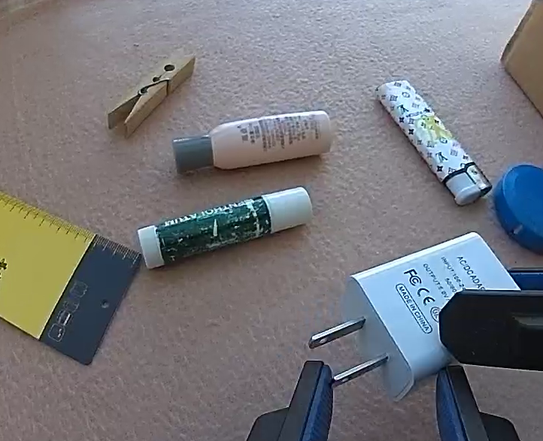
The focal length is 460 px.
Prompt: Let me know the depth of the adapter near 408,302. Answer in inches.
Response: 4.7 inches.

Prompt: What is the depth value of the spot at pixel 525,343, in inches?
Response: 3.4 inches.

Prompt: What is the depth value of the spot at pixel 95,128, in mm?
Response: 219 millimeters.

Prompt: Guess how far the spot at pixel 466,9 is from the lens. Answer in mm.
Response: 330 millimeters.

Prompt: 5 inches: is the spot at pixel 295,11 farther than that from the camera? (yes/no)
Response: Yes.

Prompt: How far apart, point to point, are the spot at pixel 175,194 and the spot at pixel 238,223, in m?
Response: 0.039 meters.

